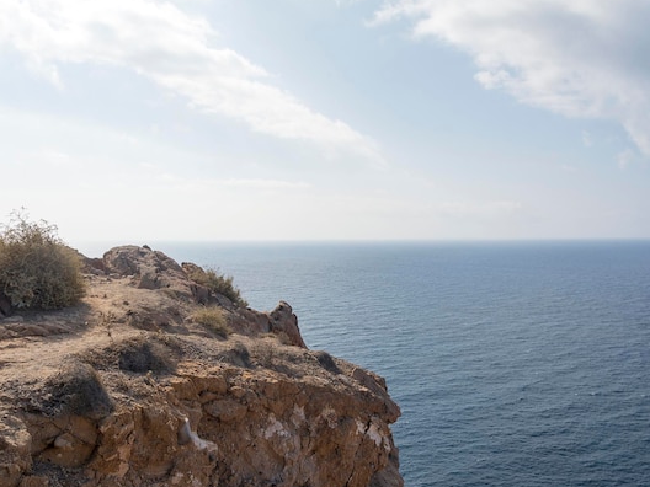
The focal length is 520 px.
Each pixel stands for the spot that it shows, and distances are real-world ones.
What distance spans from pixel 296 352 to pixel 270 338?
255cm

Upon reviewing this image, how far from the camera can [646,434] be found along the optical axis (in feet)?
133

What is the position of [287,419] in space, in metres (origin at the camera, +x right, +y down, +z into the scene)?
(-1.17, 5.54, 16.31)

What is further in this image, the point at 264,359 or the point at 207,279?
the point at 207,279

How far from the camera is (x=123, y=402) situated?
479 inches

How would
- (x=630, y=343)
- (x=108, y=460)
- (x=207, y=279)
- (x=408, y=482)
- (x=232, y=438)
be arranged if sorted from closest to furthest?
(x=108, y=460), (x=232, y=438), (x=207, y=279), (x=408, y=482), (x=630, y=343)

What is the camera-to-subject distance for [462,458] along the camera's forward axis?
37.4 metres

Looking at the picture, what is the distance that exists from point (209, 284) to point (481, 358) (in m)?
41.7

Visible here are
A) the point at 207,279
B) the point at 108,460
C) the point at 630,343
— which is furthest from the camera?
the point at 630,343

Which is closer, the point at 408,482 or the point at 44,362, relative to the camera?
the point at 44,362

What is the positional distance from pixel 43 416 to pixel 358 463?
1077cm

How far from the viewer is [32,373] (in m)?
12.1

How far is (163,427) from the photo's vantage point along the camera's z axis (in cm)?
1241

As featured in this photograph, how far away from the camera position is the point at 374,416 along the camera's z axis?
1912 cm

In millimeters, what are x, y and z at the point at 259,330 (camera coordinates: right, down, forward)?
(-2962, 3915, 23485)

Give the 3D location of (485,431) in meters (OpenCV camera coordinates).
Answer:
(12.78, 14.95, 41.39)

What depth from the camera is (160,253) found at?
96.6ft

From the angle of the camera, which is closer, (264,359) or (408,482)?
(264,359)

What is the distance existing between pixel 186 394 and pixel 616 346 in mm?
64091

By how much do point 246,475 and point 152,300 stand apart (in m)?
8.81

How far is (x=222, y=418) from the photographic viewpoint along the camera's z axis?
577 inches

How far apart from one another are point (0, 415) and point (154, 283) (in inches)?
561

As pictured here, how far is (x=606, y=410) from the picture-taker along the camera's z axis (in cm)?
4511
